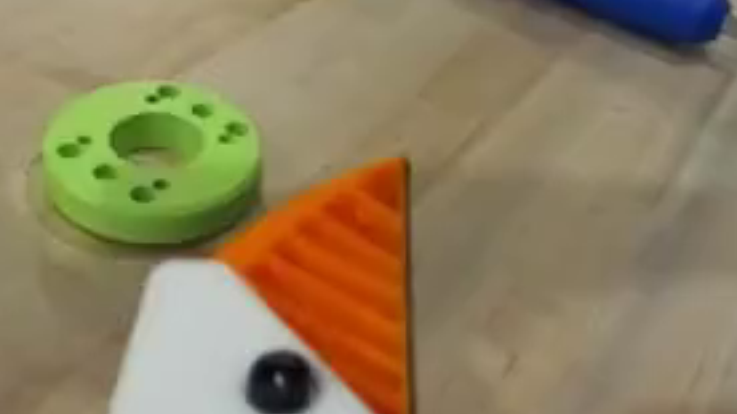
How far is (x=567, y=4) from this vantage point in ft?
1.958

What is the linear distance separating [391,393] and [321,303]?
0.022 meters

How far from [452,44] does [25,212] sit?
254 mm

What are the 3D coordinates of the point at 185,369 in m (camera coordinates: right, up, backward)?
(-0.027, -0.024, -0.145)

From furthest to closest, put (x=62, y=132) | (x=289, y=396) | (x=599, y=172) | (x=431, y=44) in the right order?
(x=431, y=44) > (x=599, y=172) > (x=62, y=132) > (x=289, y=396)

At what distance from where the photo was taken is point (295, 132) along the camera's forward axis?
45.3cm

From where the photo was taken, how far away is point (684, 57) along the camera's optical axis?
57.2cm

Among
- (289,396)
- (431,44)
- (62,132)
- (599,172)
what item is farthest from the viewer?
(431,44)

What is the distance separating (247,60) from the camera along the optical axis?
493 millimetres

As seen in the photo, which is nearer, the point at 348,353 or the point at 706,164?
the point at 348,353

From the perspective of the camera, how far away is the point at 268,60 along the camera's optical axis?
49.6 cm

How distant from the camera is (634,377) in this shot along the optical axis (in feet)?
1.229

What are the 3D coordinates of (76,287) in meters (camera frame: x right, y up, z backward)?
(-0.107, -0.029, -0.363)

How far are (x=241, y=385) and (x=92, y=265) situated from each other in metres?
0.245

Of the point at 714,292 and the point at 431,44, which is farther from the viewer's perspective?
the point at 431,44

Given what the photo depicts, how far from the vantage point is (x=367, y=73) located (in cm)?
50.3

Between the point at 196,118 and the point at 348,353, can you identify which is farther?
the point at 196,118

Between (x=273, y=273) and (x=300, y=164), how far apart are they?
0.887 feet

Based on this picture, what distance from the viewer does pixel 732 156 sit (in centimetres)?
50.2

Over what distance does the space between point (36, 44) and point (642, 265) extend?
0.993 ft

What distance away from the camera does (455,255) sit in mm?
410

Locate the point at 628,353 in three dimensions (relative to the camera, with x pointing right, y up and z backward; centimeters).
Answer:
(10.3, -5.8, -38.2)

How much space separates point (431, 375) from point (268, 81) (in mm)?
189
